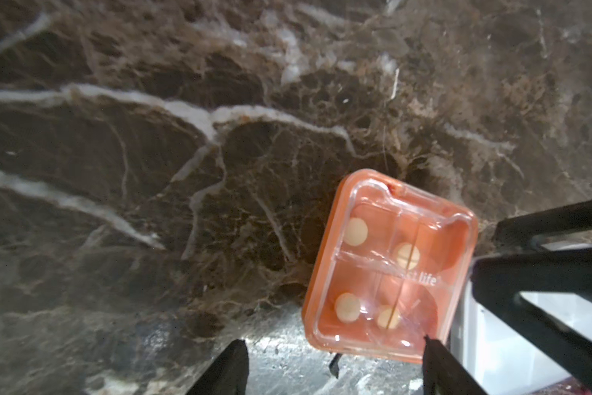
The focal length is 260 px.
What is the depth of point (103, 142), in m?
0.09
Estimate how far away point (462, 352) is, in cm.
13.1
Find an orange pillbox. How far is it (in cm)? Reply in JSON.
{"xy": [399, 239], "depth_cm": 11.3}
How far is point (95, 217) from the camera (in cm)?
9.0
